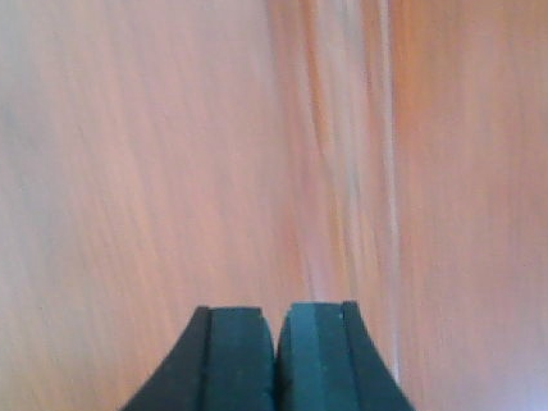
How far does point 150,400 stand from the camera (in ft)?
0.265

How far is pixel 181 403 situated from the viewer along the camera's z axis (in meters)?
0.080

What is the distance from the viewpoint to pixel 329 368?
0.288 feet

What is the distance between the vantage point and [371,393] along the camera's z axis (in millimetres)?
84

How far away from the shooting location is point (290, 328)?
0.318ft

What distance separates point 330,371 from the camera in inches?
3.42

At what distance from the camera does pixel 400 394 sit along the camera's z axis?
84 mm

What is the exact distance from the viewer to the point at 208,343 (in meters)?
0.094

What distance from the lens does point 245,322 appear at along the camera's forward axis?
0.324 feet
